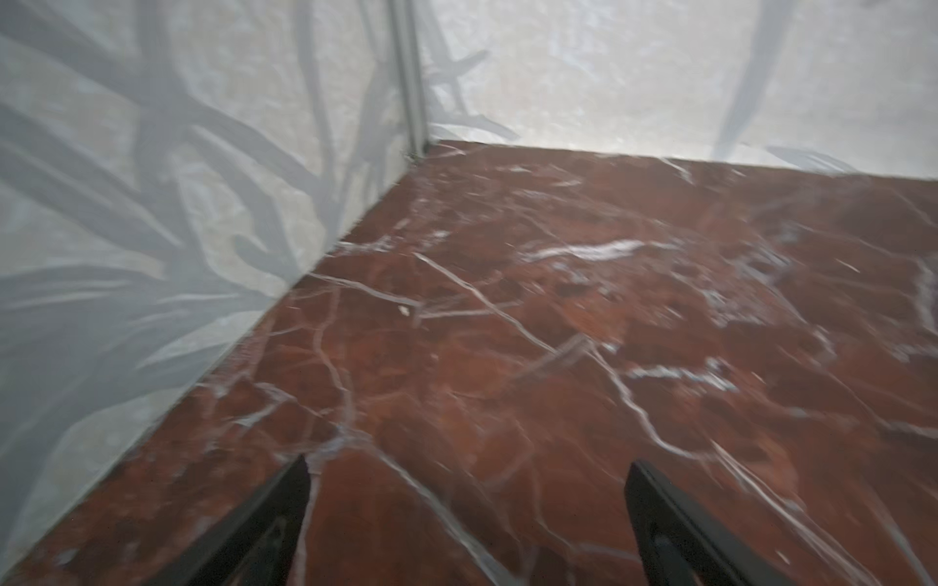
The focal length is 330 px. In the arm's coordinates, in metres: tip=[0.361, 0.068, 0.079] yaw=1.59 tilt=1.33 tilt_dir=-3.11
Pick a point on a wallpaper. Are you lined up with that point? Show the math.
Wallpaper: pixel (203, 141)
Going straight down, the gripper lands at: (471, 551)
Offset right in the image: about -0.192 m
Offset up in the image: about 0.216 m
Image right, in the arm's axes = (cos(yaw), sin(yaw)) = (cos(1.59), sin(1.59)) = (-0.019, 1.000)
Image up, in the arm's axes = (-sin(yaw), cos(yaw)) = (-1.000, -0.019)
Move = offset right * image right + offset up * image up = -0.192 * (-0.019, 1.000) + 0.216 * (-1.000, -0.019) = (-0.212, -0.196) m
Target = tip + move = (0.361, 0.068) + (-0.212, -0.196) = (0.149, -0.128) m
Distance to move = sqrt((-0.212)^2 + (-0.196)^2) = 0.289 m
Lined up (within 0.02 m)? 0.289 >= 0.02, so no
